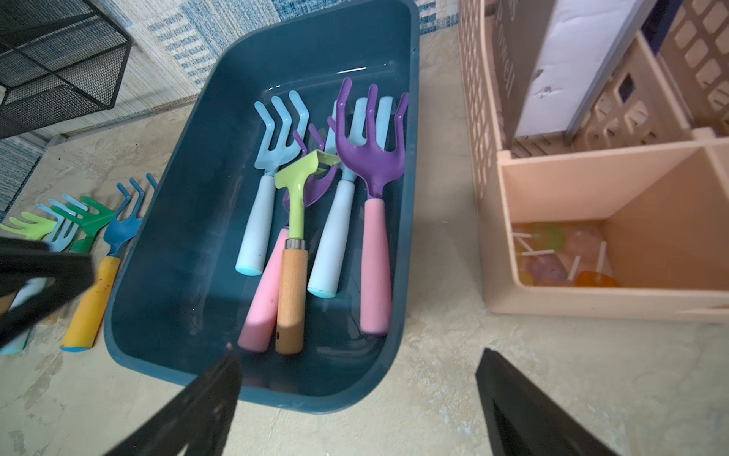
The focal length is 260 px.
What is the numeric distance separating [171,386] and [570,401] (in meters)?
0.339

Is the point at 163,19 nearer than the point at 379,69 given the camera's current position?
No

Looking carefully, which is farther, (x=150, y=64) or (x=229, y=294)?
(x=150, y=64)

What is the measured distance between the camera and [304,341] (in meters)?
0.224

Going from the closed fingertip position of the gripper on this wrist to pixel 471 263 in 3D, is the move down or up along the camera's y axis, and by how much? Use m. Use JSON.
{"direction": "up", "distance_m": 0.022}

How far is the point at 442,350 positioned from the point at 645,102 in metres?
0.191

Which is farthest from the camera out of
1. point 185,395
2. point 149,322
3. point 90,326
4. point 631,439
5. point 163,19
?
point 163,19

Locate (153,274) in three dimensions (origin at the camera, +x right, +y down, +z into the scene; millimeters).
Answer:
(-192, 41, 237)

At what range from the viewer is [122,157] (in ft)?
1.455

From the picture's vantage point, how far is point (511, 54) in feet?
0.738

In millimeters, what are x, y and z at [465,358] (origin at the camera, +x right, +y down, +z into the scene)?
(79, 92, 191)

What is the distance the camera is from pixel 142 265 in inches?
9.04

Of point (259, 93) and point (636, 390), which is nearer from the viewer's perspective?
point (636, 390)

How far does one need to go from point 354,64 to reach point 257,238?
0.779 ft

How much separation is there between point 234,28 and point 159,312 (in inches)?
14.74

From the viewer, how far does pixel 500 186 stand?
0.439 feet

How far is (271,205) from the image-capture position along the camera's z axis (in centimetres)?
28.3

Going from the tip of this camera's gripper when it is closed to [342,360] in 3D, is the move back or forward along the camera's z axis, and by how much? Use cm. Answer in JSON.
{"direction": "forward", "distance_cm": 11.1}

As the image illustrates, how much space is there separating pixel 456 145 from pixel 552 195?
12.3cm

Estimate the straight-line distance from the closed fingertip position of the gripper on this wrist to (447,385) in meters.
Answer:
0.126

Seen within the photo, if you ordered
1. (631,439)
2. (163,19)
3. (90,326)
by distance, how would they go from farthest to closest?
(163,19) → (90,326) → (631,439)

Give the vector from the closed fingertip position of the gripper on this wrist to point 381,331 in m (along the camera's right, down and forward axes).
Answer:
(0.015, 0.021, 0.095)

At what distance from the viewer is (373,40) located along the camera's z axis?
30.3 centimetres

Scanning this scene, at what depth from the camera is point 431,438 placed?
179 mm

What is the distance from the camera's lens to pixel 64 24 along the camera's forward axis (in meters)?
0.370

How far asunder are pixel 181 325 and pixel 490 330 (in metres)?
0.277

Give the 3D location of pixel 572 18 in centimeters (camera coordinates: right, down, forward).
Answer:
(12.3, -11.2, 14.7)
